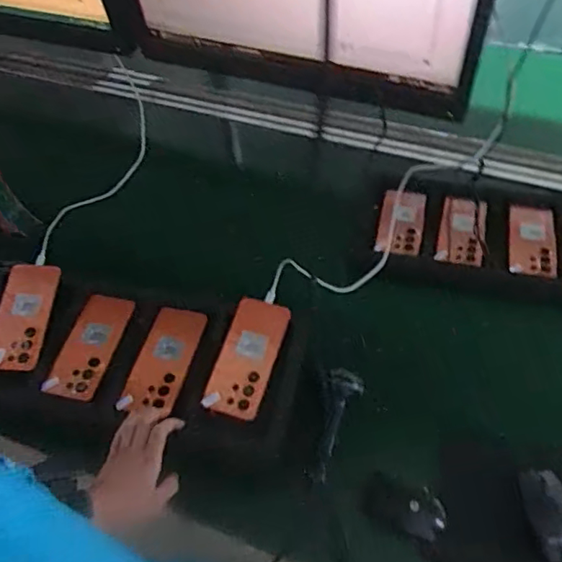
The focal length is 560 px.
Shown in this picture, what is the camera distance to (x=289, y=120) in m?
1.240

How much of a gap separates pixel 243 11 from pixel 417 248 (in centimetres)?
55.7

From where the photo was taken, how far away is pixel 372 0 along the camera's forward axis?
0.496 meters

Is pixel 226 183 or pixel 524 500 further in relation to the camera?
pixel 226 183

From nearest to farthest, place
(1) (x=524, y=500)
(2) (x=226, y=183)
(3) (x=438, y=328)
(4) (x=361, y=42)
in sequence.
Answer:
(4) (x=361, y=42) → (1) (x=524, y=500) → (3) (x=438, y=328) → (2) (x=226, y=183)

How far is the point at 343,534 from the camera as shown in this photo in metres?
0.718

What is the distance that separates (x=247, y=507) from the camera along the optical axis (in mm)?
726

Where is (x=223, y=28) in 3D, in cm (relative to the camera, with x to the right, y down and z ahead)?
(-5.9, -25.8, 57.3)

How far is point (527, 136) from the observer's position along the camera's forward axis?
1125 millimetres

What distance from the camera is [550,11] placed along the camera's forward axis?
1.628m

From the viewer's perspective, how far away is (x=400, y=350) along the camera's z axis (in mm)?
806

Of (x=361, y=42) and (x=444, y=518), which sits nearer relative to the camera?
(x=361, y=42)

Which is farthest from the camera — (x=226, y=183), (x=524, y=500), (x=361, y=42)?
(x=226, y=183)

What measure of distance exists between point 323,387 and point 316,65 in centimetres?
41.9

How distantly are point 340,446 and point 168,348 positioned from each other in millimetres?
277

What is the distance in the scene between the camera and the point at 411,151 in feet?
3.766

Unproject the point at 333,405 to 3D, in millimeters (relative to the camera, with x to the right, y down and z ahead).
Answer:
(72, 170, 766)

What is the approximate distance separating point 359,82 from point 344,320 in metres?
0.349

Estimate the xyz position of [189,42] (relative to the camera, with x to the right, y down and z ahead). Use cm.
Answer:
(-10.1, -26.1, 61.3)

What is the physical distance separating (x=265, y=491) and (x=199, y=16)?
57.1 centimetres

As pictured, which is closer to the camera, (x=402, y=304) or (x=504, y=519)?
(x=504, y=519)

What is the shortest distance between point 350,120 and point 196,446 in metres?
0.782

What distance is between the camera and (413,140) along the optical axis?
115.3 centimetres
